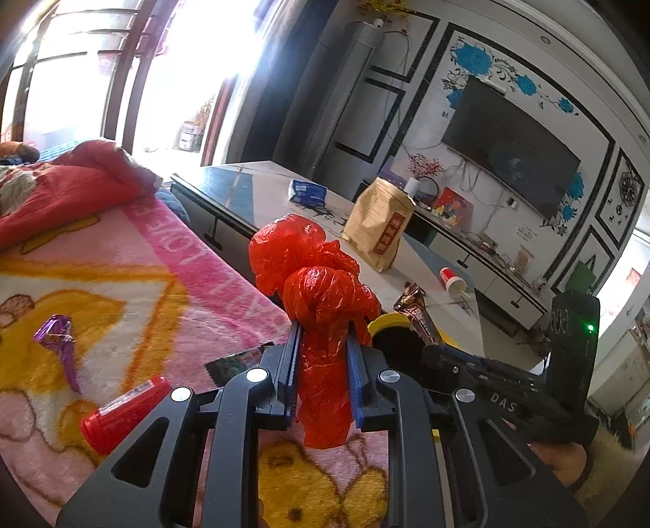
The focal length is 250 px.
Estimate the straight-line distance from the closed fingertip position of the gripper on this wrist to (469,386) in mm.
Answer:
120

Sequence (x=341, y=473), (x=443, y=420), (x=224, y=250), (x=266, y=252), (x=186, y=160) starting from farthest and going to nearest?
1. (x=186, y=160)
2. (x=224, y=250)
3. (x=341, y=473)
4. (x=266, y=252)
5. (x=443, y=420)

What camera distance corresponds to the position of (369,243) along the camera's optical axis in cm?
76.4

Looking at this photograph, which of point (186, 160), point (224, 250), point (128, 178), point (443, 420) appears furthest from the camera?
point (186, 160)

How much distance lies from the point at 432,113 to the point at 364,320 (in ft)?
7.678

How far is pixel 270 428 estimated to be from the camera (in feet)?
0.221

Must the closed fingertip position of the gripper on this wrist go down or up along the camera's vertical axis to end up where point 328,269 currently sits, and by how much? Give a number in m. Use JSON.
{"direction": "up", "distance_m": 0.033}

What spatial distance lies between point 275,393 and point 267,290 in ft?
0.248

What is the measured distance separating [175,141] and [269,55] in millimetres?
1682

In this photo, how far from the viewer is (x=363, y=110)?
1989 mm

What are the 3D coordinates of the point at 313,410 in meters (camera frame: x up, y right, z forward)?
(-0.064, -0.005, 0.098)

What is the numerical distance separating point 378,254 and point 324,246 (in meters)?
0.642

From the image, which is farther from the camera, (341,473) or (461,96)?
(461,96)

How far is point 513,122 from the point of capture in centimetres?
138.8

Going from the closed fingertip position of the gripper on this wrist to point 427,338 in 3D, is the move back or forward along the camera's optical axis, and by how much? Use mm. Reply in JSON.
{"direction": "forward", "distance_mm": 76}

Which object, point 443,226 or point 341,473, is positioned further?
point 443,226

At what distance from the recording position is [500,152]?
1.559 metres

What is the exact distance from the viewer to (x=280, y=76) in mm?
1390

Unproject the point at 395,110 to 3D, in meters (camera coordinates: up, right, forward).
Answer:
(1.430, 0.654, 1.889)

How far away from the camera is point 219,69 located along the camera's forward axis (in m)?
1.736

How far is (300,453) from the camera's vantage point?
173 millimetres

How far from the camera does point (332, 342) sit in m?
0.107

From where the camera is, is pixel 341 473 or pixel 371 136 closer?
pixel 341 473

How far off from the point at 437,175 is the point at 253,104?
160.0cm

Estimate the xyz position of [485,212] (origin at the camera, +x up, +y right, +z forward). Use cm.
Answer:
(48.7, 143.5, 184.9)

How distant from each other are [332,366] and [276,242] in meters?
0.073

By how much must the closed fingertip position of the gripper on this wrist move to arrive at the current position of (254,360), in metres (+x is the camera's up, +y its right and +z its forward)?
(-0.055, -0.066, 0.091)
